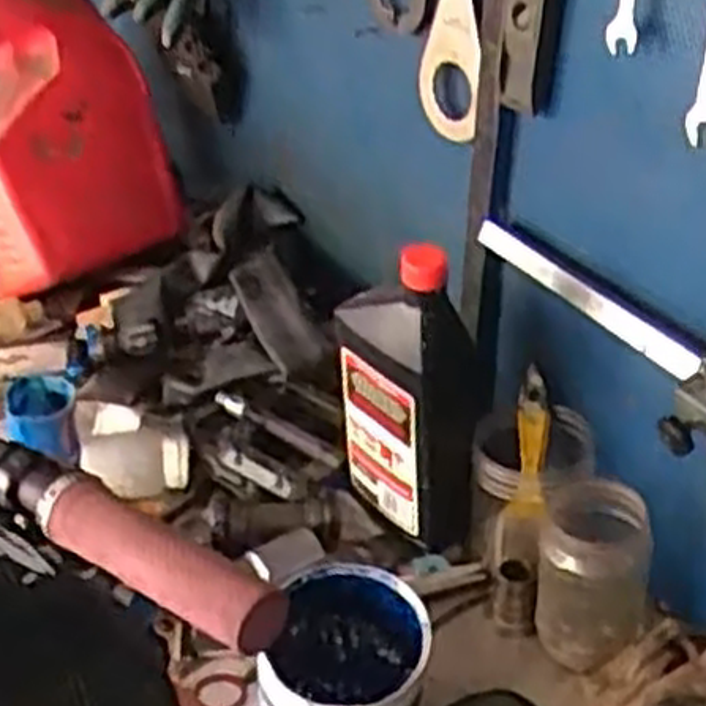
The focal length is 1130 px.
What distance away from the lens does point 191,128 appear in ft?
4.071

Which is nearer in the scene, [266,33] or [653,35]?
[653,35]

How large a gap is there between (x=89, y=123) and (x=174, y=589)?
776 mm

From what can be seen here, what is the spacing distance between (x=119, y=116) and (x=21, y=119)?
96mm

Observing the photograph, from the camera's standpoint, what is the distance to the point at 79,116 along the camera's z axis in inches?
46.23

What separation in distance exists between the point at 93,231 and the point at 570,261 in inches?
22.15

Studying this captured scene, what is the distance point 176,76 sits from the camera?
118.5cm

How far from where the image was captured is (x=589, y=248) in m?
0.770

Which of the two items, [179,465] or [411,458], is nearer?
[411,458]

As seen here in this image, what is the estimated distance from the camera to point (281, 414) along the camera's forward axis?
954mm

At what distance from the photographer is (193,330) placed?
3.380ft

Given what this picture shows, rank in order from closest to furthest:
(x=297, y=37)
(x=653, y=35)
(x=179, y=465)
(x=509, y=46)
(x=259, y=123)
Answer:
(x=653, y=35), (x=509, y=46), (x=179, y=465), (x=297, y=37), (x=259, y=123)

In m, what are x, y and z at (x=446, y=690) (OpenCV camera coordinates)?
(0.063, 0.227, 0.764)

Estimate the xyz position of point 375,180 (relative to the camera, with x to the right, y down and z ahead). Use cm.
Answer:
(2.0, -14.7, 97.1)

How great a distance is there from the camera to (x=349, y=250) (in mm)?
1051

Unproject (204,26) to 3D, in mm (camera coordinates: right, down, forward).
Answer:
(-144, -322, 1139)

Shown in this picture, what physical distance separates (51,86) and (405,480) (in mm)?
576

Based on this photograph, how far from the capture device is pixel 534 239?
81.8 centimetres

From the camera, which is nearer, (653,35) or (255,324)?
(653,35)

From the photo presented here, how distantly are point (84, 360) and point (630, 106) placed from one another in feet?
1.785

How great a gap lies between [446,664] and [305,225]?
480mm

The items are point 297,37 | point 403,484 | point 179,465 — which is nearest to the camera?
point 403,484

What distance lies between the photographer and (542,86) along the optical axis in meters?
0.756
